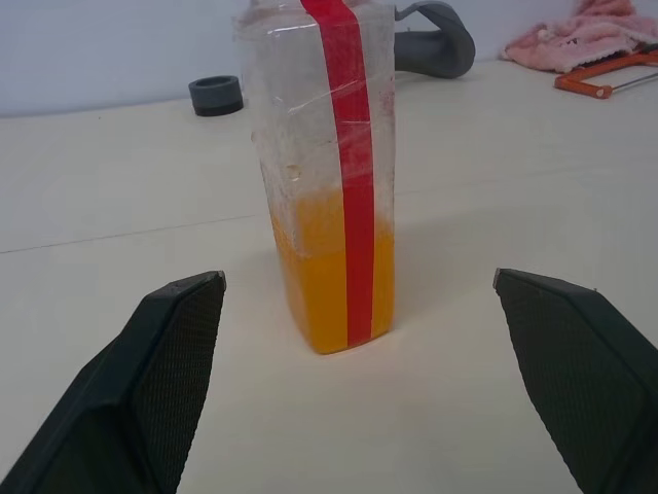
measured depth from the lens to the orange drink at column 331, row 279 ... 16.3 cm
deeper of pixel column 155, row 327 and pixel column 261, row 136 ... pixel column 261, row 136
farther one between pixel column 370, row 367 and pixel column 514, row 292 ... pixel column 370, row 367
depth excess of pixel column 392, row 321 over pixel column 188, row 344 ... 11.4 cm
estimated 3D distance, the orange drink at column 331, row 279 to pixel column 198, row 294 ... 8.4 cm
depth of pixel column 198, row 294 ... 8.4 cm
